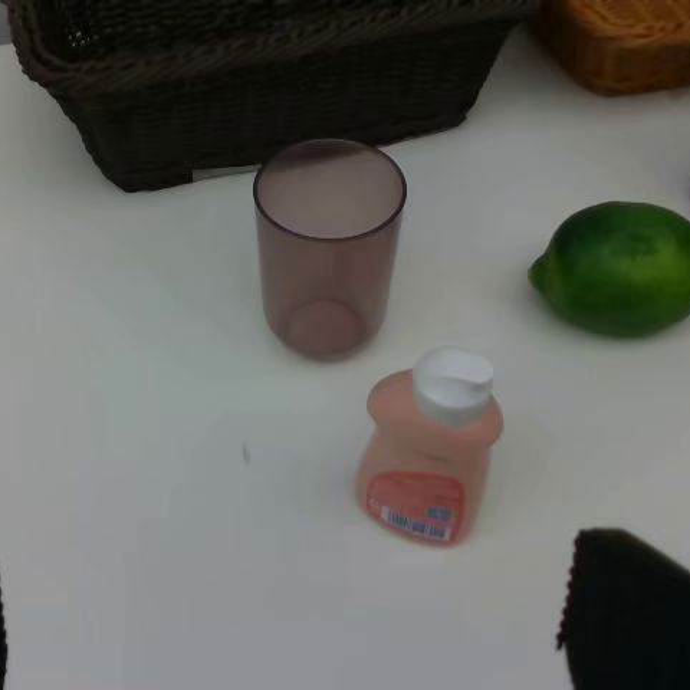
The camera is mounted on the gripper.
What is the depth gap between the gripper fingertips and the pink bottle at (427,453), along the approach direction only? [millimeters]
188 mm
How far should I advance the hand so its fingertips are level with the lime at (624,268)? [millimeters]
300 mm
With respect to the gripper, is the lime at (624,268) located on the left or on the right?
right
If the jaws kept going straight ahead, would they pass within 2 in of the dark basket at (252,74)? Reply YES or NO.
YES
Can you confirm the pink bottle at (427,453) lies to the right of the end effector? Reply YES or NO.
YES
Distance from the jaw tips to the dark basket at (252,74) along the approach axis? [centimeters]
39.2 cm
